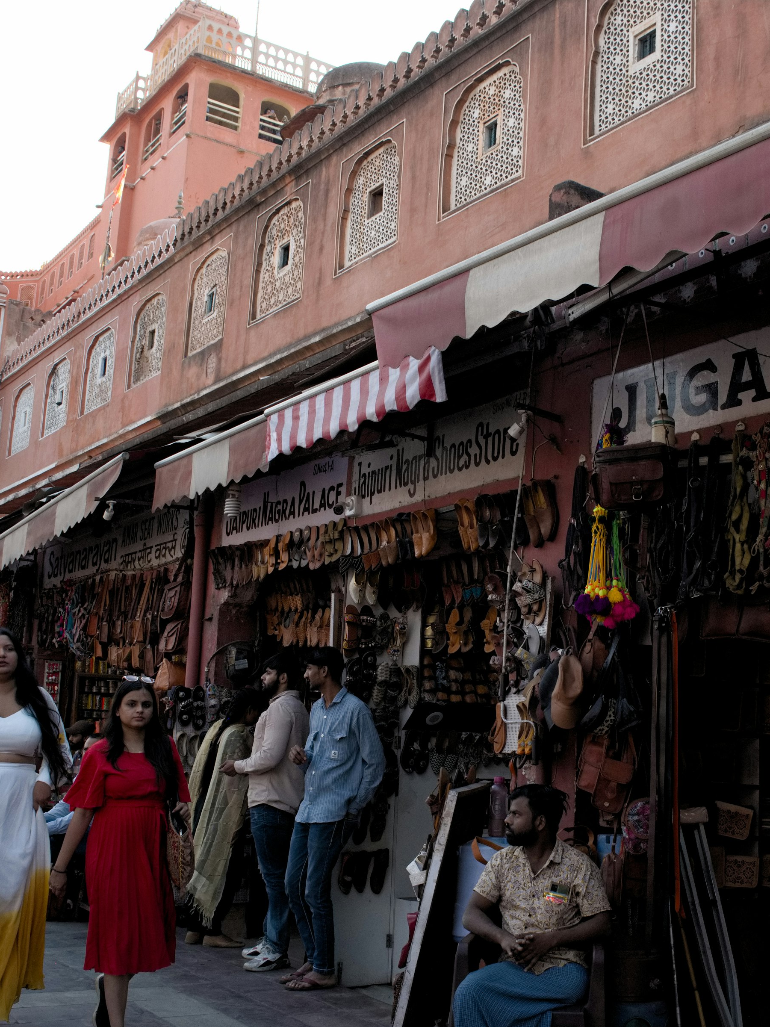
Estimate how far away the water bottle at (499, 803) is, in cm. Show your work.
Endpoints: (500, 776), (496, 837)
Physical span ≈ 29.6 cm
Span in pixels = √((500 - 496)² + (837 - 776)²) = 61 px
Focal length ≈ 1150 px
Depth = focal length · physical span / span in pixels = 1150 · 29.6 / 61 = 558.0 cm
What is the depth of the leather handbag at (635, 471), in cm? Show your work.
Endpoints: (593, 465), (675, 465)
Physical span ≈ 34.6 cm
Span in pixels = 675 - 593 = 82 px
Depth = focal length · physical span / span in pixels = 1150 · 34.6 / 82 = 485.2 cm
